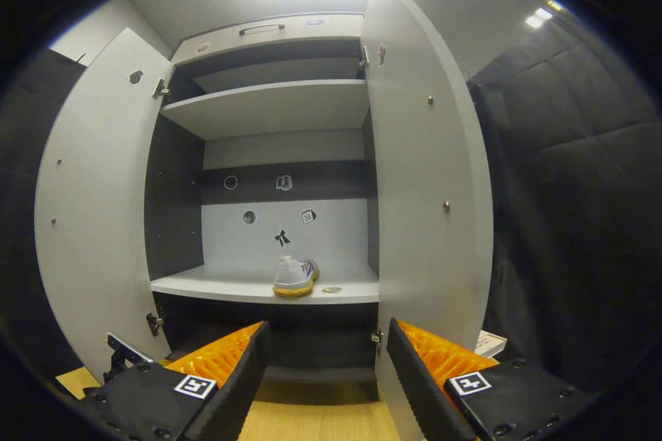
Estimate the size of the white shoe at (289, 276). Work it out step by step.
Actual span ≈ 6.4 cm
Opposite edges: (276, 274), (313, 280)
Apparent span = √((313 − 276)² + (280 − 274)²) = 37 px
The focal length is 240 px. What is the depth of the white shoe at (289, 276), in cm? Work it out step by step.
Depth = focal length × actual span ÷ apparent span = 240 × 6.4 ÷ 37 = 41.5 cm
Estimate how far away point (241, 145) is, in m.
0.644
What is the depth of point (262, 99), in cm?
44.1
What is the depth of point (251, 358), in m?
0.102
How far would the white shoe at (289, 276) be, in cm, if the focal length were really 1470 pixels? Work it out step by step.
Depth = focal length × actual span ÷ apparent span = 1470 × 6.4 ÷ 37 = 254.3 cm
